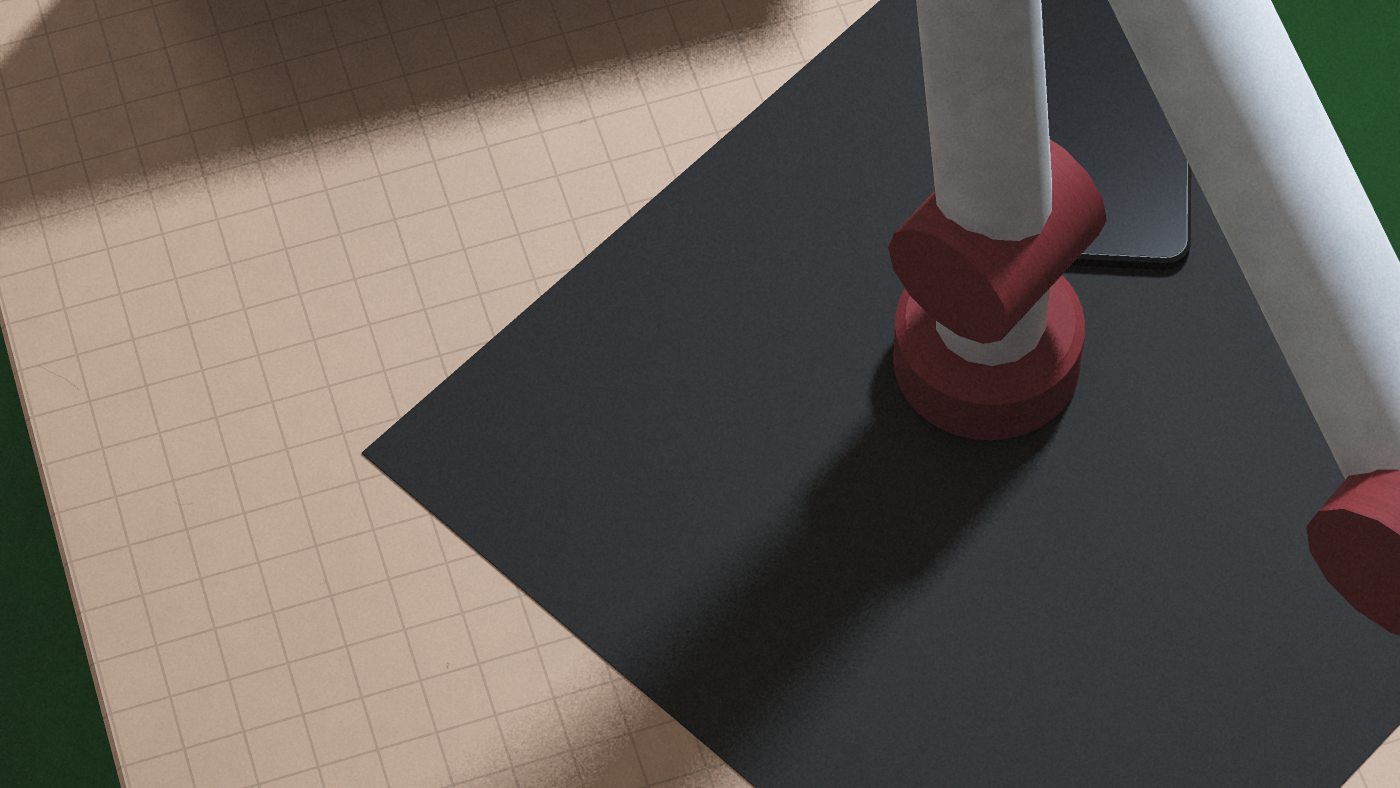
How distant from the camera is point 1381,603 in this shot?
1.171 metres

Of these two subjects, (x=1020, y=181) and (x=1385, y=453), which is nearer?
(x=1385, y=453)

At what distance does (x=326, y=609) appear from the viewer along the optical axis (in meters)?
1.469

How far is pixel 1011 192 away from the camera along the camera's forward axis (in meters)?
1.386

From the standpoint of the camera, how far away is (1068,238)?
1.424m

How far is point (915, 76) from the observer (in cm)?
159.6

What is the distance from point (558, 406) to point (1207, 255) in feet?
0.899

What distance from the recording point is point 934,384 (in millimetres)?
1478

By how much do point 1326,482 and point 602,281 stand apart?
0.998 feet

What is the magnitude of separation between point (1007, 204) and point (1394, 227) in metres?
1.239

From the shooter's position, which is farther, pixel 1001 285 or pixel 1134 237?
pixel 1134 237

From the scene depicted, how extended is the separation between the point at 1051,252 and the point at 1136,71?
0.631 ft

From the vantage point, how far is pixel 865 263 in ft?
5.076

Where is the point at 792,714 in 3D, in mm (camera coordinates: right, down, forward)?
(35, 123, 1440)

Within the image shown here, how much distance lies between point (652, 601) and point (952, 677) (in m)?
0.121

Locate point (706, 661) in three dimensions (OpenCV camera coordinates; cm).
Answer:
(0.3, 10.3, 145.2)

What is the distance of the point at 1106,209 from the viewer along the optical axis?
154.9 centimetres

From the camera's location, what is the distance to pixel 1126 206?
1549 millimetres

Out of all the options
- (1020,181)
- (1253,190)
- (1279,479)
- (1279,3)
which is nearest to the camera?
(1253,190)

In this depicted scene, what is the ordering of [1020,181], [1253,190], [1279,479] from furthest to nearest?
[1279,479] → [1020,181] → [1253,190]

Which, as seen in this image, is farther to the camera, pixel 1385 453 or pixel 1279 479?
pixel 1279 479

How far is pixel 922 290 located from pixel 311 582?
0.265 metres

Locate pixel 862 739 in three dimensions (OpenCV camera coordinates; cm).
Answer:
(6.2, 13.2, 143.4)
